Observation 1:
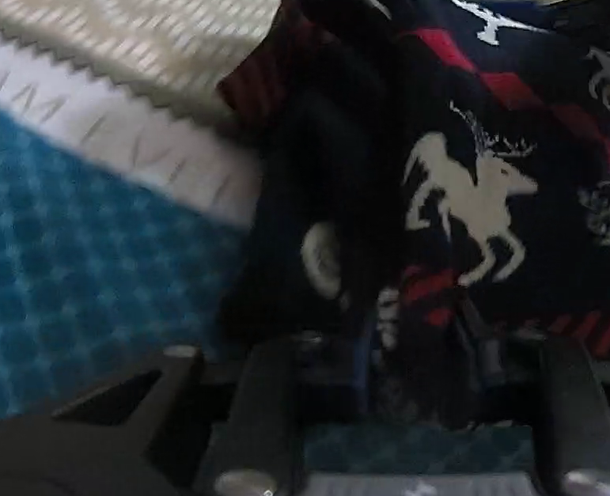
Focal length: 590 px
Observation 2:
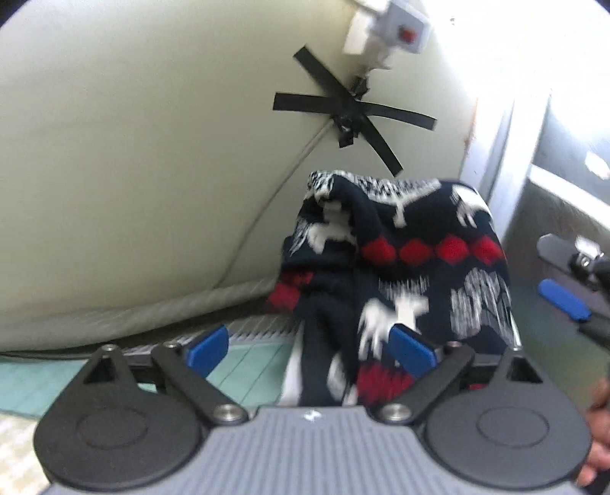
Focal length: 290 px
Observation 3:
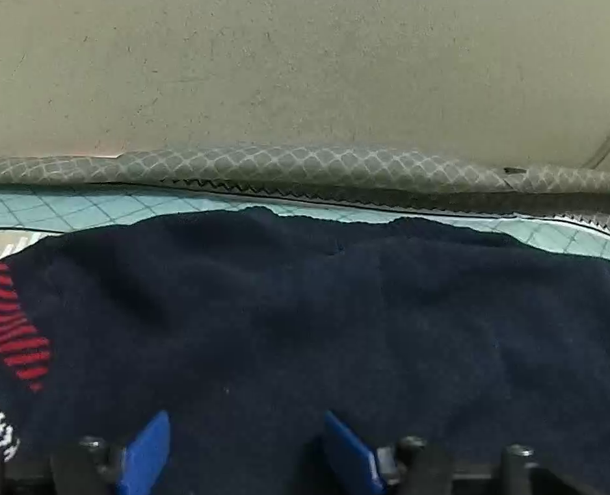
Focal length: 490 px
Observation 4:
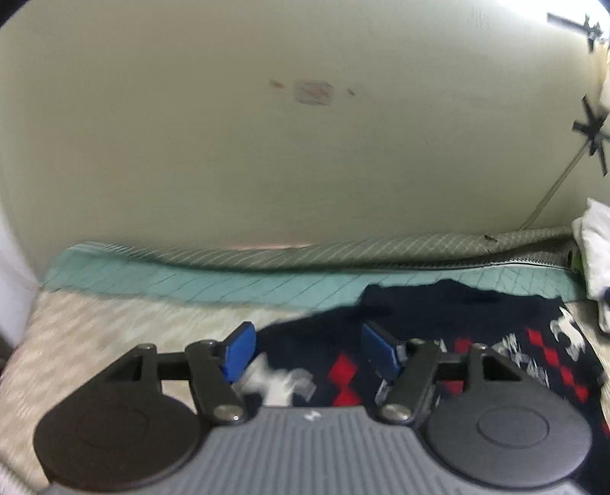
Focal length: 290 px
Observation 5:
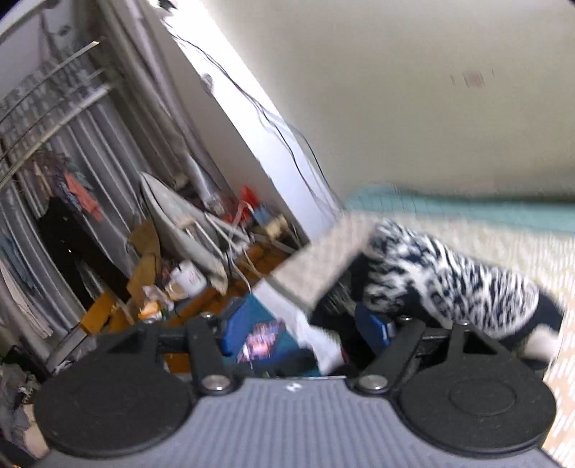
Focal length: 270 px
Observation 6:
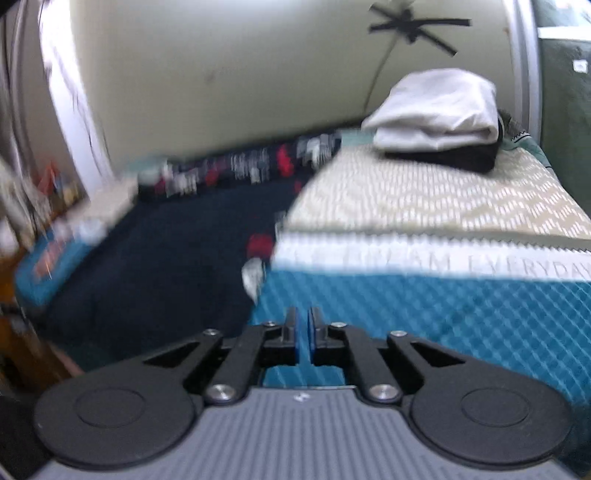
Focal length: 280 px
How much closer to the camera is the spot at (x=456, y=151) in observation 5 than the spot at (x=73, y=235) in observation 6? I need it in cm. 7.8 centimetres
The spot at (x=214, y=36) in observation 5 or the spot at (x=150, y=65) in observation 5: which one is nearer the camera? The spot at (x=214, y=36) in observation 5
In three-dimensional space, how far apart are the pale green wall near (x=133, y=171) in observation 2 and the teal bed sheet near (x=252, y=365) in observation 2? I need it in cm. 21.3 centimetres
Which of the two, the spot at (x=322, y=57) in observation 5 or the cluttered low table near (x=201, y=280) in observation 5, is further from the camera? The cluttered low table near (x=201, y=280) in observation 5
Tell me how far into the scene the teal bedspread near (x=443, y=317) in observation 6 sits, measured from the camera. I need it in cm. 16.9 centimetres
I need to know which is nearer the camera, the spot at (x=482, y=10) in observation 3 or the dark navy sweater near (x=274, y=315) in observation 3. The dark navy sweater near (x=274, y=315) in observation 3
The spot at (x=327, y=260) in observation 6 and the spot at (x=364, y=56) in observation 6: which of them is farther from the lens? The spot at (x=364, y=56) in observation 6
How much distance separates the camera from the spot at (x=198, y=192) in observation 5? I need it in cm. 110.2 centimetres
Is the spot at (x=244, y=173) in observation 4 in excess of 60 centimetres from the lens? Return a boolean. False
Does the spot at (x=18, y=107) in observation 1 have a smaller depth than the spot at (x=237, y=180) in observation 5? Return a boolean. True
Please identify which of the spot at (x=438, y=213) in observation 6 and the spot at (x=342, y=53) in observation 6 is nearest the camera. The spot at (x=438, y=213) in observation 6
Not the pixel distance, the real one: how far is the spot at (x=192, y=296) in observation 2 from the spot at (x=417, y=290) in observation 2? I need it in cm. 21.9 centimetres
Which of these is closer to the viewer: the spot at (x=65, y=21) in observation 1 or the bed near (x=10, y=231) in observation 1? The bed near (x=10, y=231) in observation 1
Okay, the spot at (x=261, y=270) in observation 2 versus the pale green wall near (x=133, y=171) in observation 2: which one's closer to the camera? The pale green wall near (x=133, y=171) in observation 2
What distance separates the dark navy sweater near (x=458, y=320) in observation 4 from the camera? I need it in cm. 25.0 centimetres
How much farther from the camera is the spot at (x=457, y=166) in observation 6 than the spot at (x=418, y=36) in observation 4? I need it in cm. 12.2 centimetres
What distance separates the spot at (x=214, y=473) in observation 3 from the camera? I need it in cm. 13.0 centimetres
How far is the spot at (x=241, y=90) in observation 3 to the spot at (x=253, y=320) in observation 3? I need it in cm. 19.9 centimetres
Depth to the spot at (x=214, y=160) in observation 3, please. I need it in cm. 31.5 centimetres
